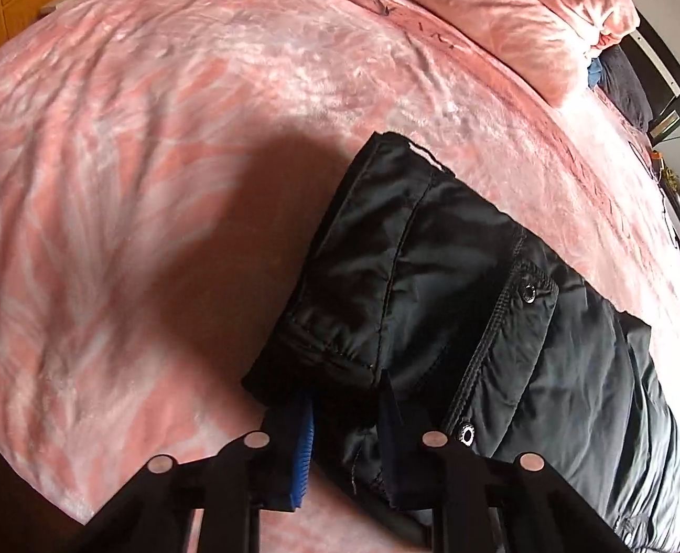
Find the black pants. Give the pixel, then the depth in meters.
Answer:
[476,316], 0.143 meters

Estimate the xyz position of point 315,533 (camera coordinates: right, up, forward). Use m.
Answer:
(-0.012, -0.120, 0.115)

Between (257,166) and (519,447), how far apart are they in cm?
21.3

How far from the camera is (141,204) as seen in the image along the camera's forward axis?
0.488ft

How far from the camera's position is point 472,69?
34.9 cm

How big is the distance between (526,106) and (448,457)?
0.484 metres

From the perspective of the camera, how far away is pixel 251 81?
0.670 ft

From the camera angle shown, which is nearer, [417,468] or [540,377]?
[417,468]

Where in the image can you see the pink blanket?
(134, 174)

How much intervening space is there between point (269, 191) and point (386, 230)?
0.245 ft

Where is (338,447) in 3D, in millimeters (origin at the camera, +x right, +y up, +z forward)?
(-1, -69, 117)

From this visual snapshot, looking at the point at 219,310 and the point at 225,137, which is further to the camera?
the point at 225,137

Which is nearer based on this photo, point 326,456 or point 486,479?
point 486,479

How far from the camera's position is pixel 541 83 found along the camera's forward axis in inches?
16.25

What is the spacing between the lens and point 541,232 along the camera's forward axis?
10.13 inches

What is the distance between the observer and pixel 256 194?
0.173 meters

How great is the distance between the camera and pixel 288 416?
9.0 cm

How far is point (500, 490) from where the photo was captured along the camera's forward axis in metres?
0.059

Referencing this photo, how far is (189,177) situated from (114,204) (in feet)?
0.153
